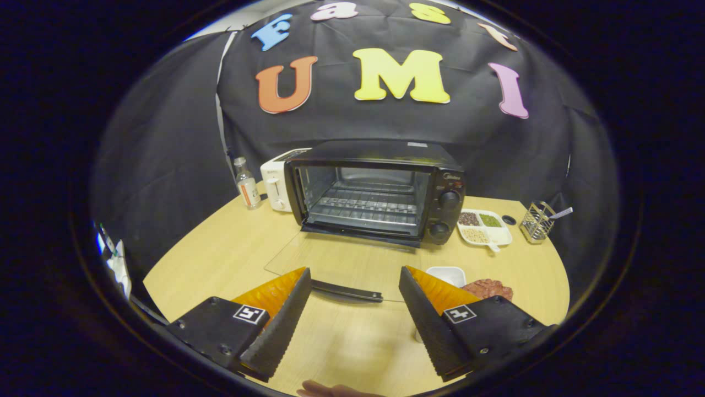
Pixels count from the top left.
Tell me how far into the scene the spot at (x=454, y=132) sits, measured from the camera.
(A) 234.8cm (B) 480.3cm (C) 114.8cm (D) 56.1cm
D
Can you see whether the spot at (x=308, y=223) or the spot at (x=358, y=283) is farther from the camera?
(A) the spot at (x=308, y=223) (B) the spot at (x=358, y=283)
A
Depth of the spot at (x=319, y=86) from the viewer?
(A) 56.9cm (B) 116.7cm
A
Give the 3D distance separating the spot at (x=358, y=283) and the spot at (x=427, y=118).
(A) 109.4cm (B) 64.7cm
B
distance from camera to the spot at (x=451, y=123)?
(A) 11.4cm (B) 119.8cm (C) 24.9cm (D) 54.6cm
D
